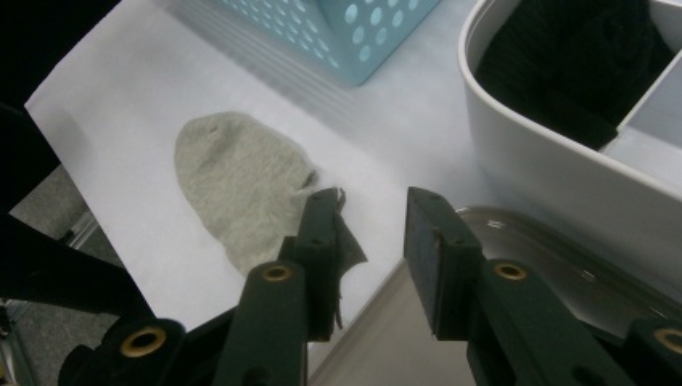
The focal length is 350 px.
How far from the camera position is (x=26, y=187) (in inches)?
51.98

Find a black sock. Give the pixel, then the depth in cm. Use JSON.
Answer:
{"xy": [563, 73], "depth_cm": 13.2}

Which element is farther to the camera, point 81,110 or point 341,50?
point 81,110

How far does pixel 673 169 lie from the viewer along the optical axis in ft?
0.507

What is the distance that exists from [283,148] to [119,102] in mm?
188

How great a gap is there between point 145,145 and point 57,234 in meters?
1.385

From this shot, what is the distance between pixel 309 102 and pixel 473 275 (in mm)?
191

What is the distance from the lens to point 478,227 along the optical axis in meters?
0.170

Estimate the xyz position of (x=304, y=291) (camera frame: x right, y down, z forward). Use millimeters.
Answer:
(-7, 19, 67)

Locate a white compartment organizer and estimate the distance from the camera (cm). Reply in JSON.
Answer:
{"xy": [546, 151], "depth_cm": 11.3}

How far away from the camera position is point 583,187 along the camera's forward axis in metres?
0.116

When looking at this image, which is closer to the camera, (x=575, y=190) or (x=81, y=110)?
(x=575, y=190)

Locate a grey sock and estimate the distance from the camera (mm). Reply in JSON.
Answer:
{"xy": [234, 176], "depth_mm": 239}

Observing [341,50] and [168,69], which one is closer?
[341,50]

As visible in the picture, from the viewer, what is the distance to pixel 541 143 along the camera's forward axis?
11.0cm

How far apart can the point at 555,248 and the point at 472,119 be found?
7.1 cm

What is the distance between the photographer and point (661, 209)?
9.7 cm

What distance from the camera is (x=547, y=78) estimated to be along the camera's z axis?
5.26 inches

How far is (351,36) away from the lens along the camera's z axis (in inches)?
7.64

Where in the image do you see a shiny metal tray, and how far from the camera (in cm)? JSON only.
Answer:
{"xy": [563, 242], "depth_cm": 15.4}

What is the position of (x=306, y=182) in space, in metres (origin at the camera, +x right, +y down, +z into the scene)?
(-0.021, -0.007, 0.217)
